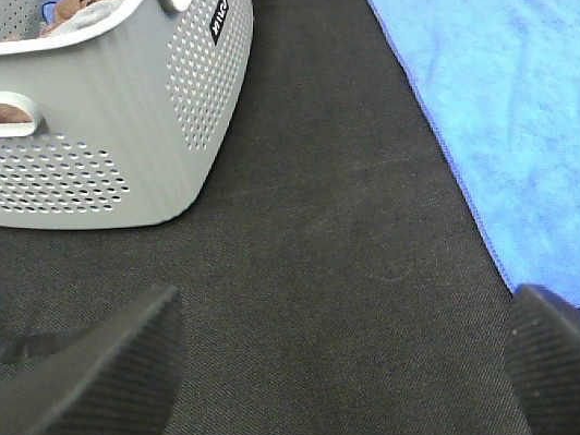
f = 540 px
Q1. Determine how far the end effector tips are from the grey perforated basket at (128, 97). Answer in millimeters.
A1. Approximately 281 mm.

